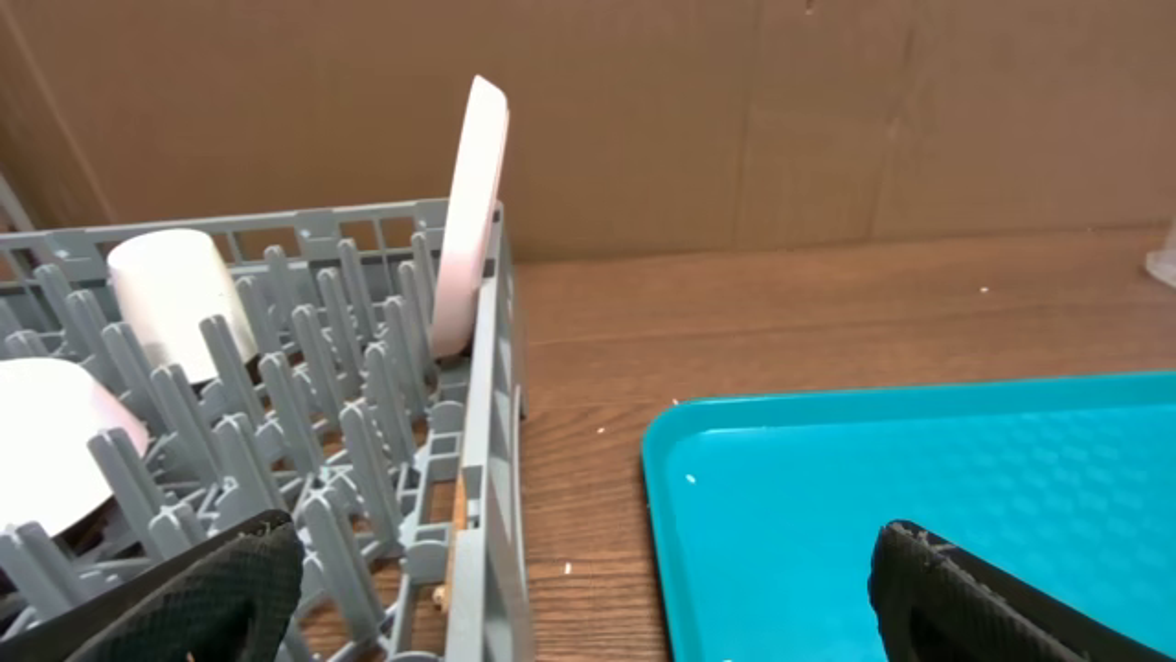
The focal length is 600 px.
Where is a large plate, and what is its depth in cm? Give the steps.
Location: (469, 212)
Endpoints: (444, 357), (495, 85)
Size in the image = √((495 - 444)² + (357 - 85)²) = 277 px
True size ≈ 15.7 cm
Depth = focal length × true size / size in the image = 600 × 15.7 / 277 = 34.0 cm
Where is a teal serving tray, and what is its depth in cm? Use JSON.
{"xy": [919, 462], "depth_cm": 33.9}
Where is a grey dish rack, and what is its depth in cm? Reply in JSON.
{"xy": [482, 462], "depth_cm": 20.9}
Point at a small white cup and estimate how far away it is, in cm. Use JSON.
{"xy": [171, 296], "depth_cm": 36.4}
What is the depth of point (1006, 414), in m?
0.372
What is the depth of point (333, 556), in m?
0.218
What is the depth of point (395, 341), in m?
0.360
